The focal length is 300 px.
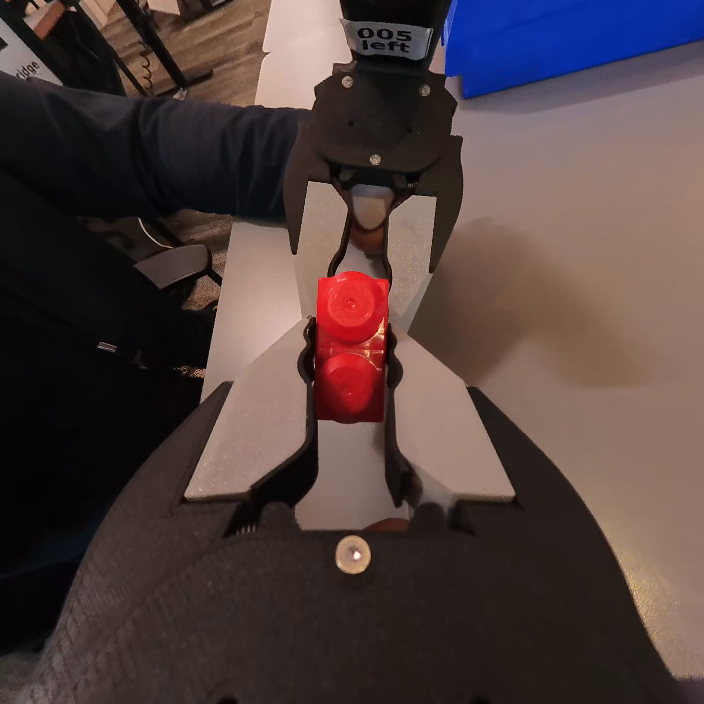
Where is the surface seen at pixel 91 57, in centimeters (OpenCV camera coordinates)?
(-118.0, -133.0, 133.5)

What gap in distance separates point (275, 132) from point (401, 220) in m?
0.21

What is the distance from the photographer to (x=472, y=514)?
0.195 ft

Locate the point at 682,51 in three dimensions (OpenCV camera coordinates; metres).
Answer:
(0.290, -0.263, 0.259)

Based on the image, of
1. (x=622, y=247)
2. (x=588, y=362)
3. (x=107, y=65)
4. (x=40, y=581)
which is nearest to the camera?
(x=588, y=362)

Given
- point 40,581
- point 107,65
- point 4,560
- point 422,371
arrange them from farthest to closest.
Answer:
point 107,65 → point 40,581 → point 4,560 → point 422,371

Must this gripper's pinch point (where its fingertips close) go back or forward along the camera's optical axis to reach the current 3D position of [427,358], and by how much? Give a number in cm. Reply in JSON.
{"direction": "back", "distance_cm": 4.7}

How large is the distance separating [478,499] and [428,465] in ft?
0.04

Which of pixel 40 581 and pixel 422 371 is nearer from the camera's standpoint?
pixel 422 371

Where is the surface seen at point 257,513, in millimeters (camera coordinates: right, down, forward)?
(-20, 35, 64)

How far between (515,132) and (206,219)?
1.75 metres

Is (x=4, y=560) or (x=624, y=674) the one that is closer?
(x=624, y=674)

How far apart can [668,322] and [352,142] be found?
222 millimetres

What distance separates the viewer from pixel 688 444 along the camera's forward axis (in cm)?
16.2

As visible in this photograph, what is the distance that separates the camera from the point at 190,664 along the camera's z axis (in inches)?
1.53

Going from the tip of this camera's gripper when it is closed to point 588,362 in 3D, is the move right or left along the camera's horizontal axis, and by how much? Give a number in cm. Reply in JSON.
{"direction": "right", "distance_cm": 15.3}

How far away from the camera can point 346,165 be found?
0.519 ft

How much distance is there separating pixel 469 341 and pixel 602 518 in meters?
0.12

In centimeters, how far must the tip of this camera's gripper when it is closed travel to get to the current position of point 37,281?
32.3

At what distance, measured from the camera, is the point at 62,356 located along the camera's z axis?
0.939 ft

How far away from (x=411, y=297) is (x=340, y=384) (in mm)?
79

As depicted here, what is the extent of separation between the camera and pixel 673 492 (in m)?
0.16

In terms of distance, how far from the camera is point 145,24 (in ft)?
6.65

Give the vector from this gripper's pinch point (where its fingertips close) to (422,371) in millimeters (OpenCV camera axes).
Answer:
(24, 21, -53)

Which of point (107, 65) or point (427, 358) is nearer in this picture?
point (427, 358)

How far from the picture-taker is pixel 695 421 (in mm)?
165

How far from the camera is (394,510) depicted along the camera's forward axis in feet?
0.62
